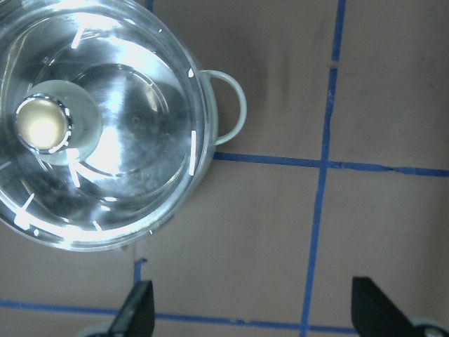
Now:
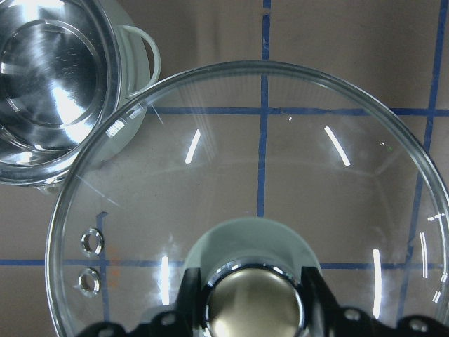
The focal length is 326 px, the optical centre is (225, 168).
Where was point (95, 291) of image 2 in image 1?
out of view
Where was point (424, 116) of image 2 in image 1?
out of view
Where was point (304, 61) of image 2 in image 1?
[370, 117]
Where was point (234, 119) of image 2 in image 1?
[292, 170]
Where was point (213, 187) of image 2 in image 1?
[263, 240]
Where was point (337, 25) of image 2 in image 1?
[405, 83]
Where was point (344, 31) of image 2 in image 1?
[412, 89]
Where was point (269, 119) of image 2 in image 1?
[328, 173]
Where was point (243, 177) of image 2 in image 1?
[295, 232]
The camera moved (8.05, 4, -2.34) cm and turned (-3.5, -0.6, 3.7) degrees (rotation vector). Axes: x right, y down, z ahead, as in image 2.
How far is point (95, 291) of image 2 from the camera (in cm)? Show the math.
In image 1: out of view, so can't triangulate
Depth ≈ 23.9 cm
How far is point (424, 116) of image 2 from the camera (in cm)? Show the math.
In image 1: out of view, so can't triangulate
Depth ≈ 45.5 cm
